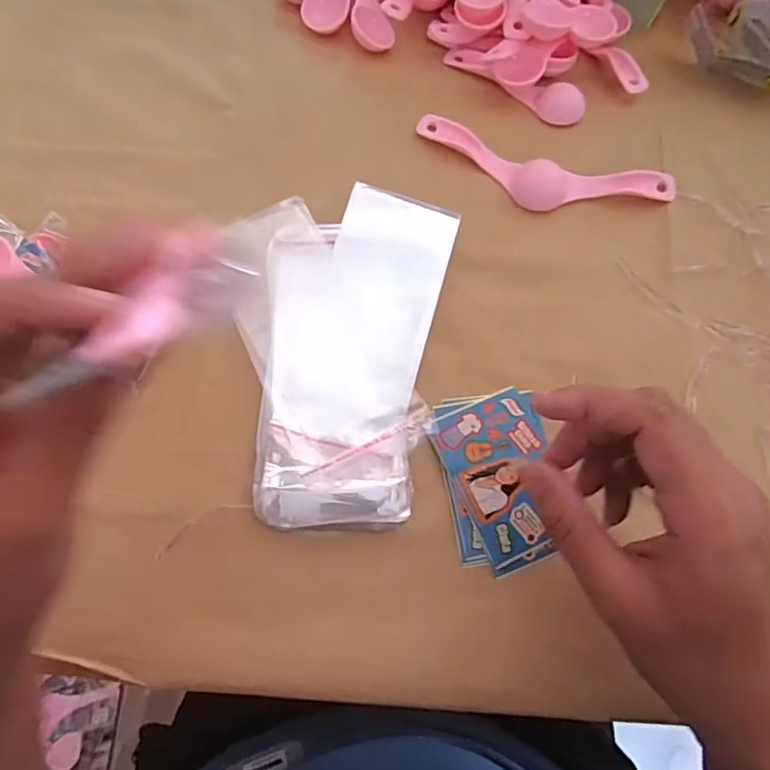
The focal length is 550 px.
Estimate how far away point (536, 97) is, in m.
0.40
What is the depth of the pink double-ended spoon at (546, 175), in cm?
38.4
